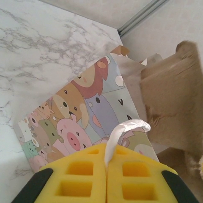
Query: which is deeper point x=171, y=18 or the bag at pixel x=83, y=114
Result: As for point x=171, y=18 and the bag at pixel x=83, y=114, the farther away is point x=171, y=18.
Query: Does point x=183, y=96 lie farther from the camera than point x=49, y=66?
Result: No
Query: Taking depth into account, what's the distance between the bag at pixel x=83, y=114 and point x=171, y=18? Use cm. Round it.
Result: The distance of the bag at pixel x=83, y=114 from point x=171, y=18 is about 70cm.
